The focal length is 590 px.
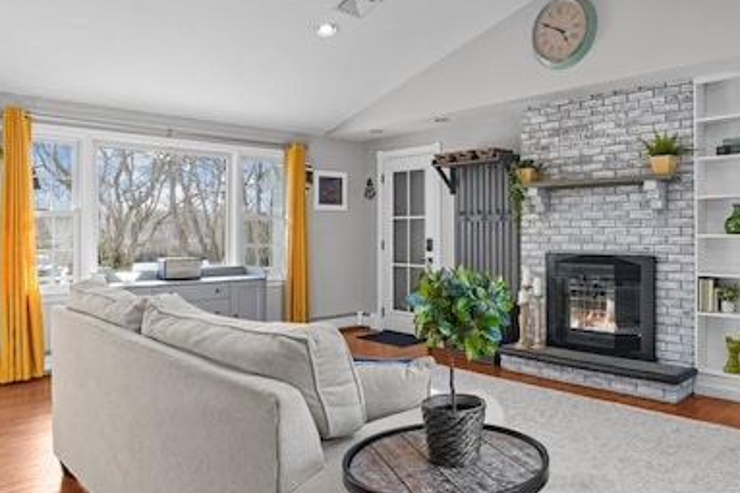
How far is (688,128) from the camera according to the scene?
4.06m

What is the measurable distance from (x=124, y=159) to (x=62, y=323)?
3136 mm

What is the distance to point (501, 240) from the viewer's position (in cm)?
557

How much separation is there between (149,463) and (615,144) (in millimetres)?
3908

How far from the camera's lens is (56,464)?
3.41m

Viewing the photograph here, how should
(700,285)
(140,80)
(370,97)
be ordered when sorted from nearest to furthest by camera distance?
1. (700,285)
2. (140,80)
3. (370,97)

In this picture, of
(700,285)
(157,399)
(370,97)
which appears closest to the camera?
(157,399)

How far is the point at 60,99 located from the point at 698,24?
5141mm

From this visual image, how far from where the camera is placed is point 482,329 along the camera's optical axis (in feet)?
5.35

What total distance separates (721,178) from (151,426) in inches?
153

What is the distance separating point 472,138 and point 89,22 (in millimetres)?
3387

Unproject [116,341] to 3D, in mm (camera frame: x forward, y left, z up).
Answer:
(2461, 948, -359)

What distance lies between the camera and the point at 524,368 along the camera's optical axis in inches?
191

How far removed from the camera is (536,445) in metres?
1.64

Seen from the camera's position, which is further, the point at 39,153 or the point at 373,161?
the point at 373,161

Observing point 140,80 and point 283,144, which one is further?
point 283,144

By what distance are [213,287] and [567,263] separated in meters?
3.24

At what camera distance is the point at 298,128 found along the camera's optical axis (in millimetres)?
6766

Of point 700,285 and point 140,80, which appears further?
point 140,80

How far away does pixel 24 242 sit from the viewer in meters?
5.18

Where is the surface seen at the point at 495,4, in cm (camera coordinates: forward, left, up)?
(468, -104, 198)

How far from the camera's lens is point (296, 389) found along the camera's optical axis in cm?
164

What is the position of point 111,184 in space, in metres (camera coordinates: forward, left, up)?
(5.85, 2.32, 0.58)
